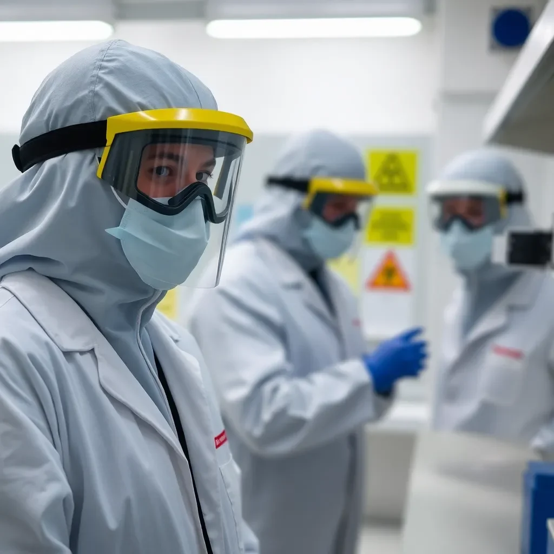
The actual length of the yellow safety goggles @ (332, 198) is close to 0.2 m.
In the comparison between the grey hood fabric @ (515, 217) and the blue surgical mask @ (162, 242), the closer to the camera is the blue surgical mask.
